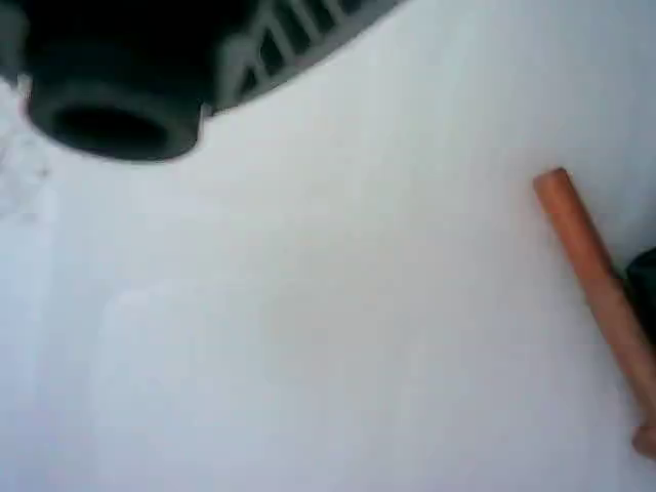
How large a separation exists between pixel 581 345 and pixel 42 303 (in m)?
0.270

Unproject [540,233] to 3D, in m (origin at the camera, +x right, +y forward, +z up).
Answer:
(0.104, 0.239, 0.007)

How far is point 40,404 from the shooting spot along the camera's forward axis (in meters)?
0.224

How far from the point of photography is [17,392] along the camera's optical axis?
22.5 cm

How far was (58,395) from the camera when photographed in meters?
0.225

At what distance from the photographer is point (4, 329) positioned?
0.229 m

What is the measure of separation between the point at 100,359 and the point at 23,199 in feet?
0.301

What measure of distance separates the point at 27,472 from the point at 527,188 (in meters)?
0.285

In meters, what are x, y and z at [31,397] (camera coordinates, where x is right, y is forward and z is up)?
(-0.150, 0.225, -0.073)

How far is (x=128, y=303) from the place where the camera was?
231 mm

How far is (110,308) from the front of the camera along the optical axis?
231 millimetres

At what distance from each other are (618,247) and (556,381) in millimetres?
76

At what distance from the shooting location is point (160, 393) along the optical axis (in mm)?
226

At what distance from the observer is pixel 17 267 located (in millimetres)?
233

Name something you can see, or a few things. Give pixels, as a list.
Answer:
- copper bolt (599, 293)
- white sheet (309, 359)
- black sleeve (113, 107)
